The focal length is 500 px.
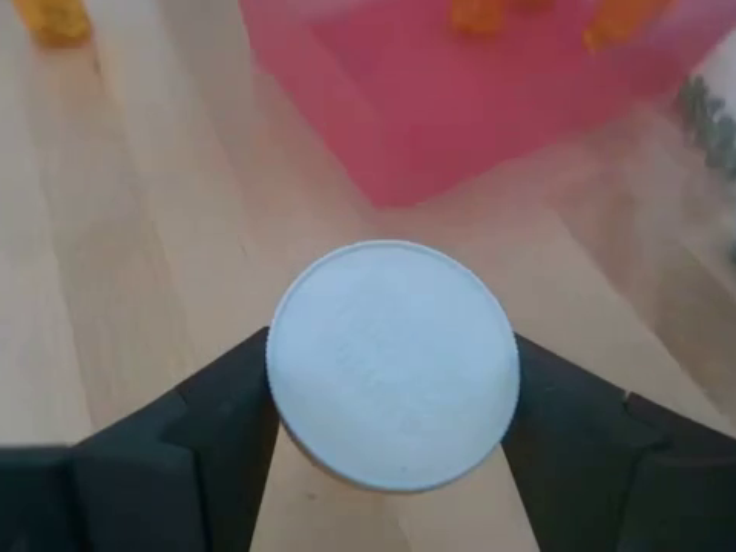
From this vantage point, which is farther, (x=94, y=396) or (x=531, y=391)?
(x=94, y=396)

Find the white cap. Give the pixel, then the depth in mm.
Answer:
(393, 364), 89 mm

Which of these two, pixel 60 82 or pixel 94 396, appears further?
pixel 60 82

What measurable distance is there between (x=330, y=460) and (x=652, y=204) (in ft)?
0.84

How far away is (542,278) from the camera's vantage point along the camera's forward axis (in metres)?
0.24

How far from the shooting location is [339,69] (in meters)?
0.23

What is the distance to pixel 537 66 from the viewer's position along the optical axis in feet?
1.10

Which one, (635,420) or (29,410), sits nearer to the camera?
(635,420)

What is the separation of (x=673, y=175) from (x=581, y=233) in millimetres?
76

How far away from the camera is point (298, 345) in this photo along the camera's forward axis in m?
0.09

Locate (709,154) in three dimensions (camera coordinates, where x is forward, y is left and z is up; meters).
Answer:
(0.295, -0.198, 0.071)

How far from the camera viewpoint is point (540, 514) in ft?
0.27

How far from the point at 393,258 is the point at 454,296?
1.4cm

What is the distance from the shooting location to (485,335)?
92mm

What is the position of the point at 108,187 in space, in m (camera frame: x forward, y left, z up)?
(0.257, 0.142, 0.048)

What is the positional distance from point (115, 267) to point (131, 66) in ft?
0.54

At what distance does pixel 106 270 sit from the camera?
229 millimetres

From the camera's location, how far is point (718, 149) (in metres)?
0.30
